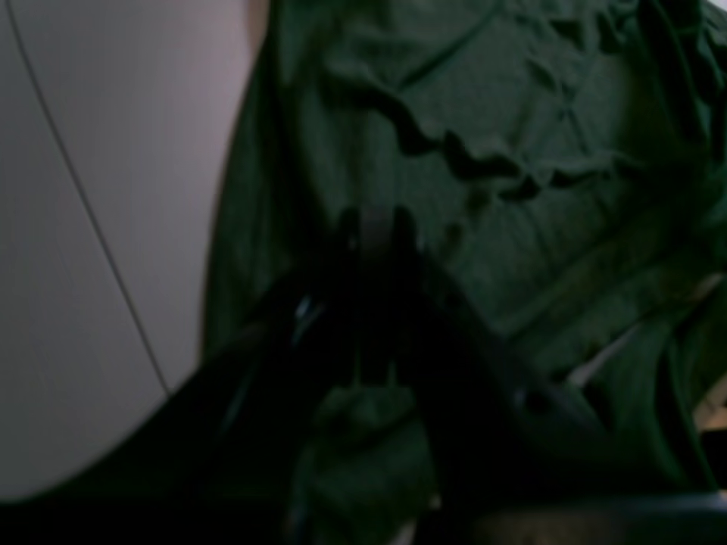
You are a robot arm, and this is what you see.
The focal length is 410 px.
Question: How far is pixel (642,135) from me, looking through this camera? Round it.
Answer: 0.31 m

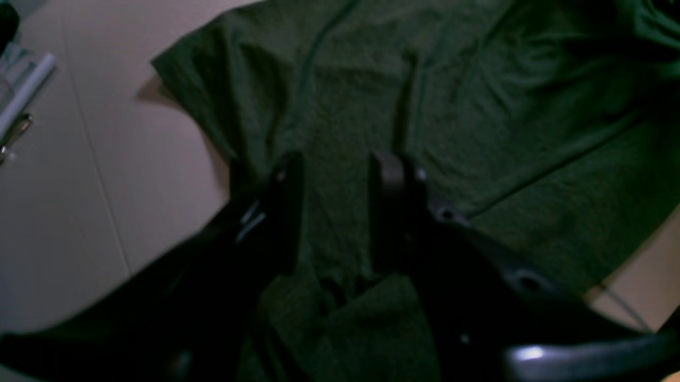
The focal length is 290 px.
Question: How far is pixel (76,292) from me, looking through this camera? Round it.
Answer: 0.19 m

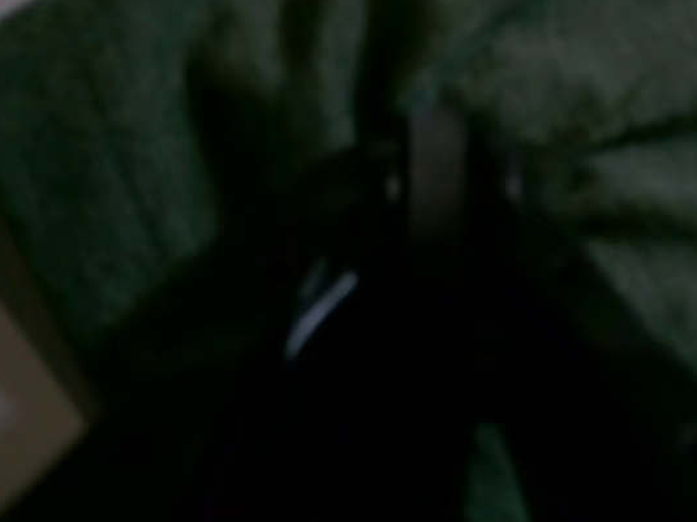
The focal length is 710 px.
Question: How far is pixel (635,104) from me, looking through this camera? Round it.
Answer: 0.13 m

